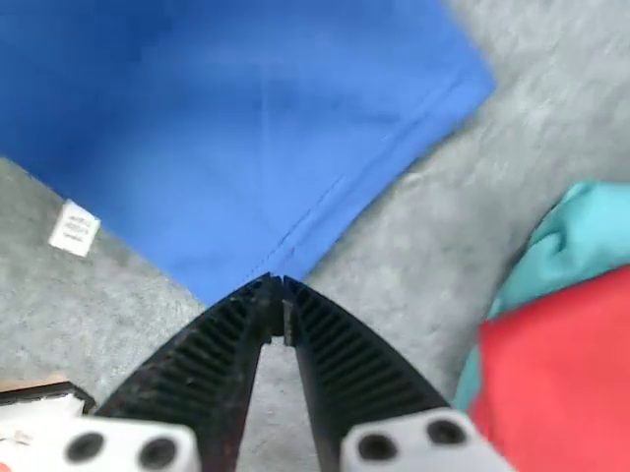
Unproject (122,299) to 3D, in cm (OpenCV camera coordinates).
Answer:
(-9.4, 3.5, 22.5)

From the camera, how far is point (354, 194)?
0.197 metres

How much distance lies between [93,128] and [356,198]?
0.116 m

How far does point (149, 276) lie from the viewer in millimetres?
219

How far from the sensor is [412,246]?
0.210m

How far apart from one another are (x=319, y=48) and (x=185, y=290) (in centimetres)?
12.9

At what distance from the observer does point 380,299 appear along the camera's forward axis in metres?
0.222

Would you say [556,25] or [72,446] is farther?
[556,25]

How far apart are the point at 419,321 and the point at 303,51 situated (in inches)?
5.52

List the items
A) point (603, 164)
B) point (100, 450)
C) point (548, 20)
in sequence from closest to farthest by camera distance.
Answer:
1. point (100, 450)
2. point (548, 20)
3. point (603, 164)

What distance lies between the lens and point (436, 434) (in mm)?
78

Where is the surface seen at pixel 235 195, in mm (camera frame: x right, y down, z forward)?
(-33, -16, 200)

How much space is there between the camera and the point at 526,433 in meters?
0.178

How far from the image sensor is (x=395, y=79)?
179mm

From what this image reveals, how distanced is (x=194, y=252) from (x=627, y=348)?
0.186 meters

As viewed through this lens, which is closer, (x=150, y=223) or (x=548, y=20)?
(x=548, y=20)

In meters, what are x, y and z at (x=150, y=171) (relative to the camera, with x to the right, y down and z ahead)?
(-0.070, -0.026, 0.197)

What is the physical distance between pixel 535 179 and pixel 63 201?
0.210 m

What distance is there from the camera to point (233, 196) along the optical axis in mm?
201

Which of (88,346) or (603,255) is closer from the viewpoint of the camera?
(603,255)

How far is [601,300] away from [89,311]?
0.231m

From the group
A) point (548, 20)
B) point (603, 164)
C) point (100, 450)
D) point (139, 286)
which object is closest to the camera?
point (100, 450)

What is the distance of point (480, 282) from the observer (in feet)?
0.714
